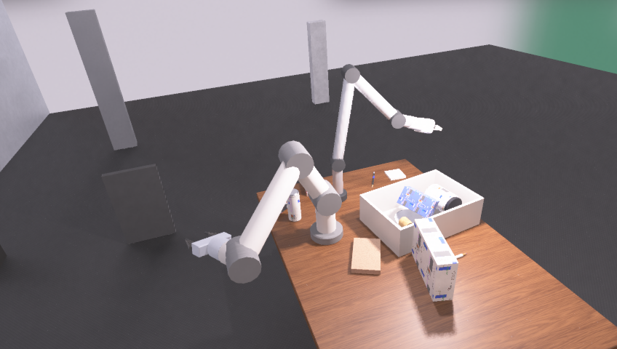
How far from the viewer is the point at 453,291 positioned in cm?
115.7

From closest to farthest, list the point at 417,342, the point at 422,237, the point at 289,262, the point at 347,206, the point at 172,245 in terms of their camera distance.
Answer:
the point at 417,342
the point at 422,237
the point at 289,262
the point at 347,206
the point at 172,245

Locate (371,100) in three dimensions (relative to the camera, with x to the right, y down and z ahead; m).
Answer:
(0.241, -0.283, 1.463)

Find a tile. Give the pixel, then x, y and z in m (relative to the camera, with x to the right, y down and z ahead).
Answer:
(395, 174), at (0.418, 0.002, 1.836)

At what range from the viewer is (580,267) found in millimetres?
2066

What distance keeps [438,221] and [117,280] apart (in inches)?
73.23

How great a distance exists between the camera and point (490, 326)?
1084mm

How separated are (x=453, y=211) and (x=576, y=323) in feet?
1.565

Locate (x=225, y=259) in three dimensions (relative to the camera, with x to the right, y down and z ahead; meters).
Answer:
(-0.245, 0.252, 1.134)

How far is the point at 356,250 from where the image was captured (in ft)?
4.497

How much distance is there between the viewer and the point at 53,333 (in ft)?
6.339

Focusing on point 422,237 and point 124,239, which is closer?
point 422,237

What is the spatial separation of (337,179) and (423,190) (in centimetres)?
37.3

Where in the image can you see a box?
(366, 256)

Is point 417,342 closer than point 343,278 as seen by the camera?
Yes

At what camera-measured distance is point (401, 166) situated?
6.294 ft

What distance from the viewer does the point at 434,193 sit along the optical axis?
150.7cm

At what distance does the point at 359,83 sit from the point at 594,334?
1051 millimetres

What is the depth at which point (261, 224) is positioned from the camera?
1156 millimetres
